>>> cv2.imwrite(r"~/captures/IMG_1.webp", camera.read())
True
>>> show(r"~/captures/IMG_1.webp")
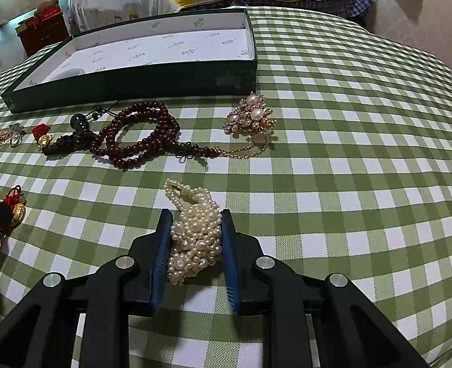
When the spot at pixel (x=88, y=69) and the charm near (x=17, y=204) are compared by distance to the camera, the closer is the charm near (x=17, y=204).
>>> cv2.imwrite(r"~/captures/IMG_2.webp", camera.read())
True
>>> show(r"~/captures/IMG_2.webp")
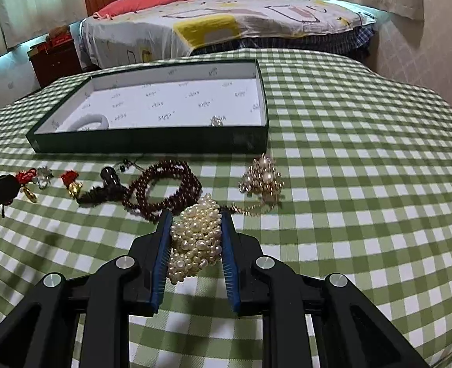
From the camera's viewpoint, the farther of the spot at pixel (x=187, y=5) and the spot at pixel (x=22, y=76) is the spot at pixel (x=22, y=76).
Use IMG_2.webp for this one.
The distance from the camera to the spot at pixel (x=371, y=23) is 1089 millimetres.
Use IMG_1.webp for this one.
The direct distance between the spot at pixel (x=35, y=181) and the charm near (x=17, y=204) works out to 30 millimetres.
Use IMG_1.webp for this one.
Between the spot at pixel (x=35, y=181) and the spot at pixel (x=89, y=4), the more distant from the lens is the spot at pixel (x=89, y=4).
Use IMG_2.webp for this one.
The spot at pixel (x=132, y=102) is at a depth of 354 millimetres.
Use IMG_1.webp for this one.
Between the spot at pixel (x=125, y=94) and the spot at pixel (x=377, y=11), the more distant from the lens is the spot at pixel (x=377, y=11).
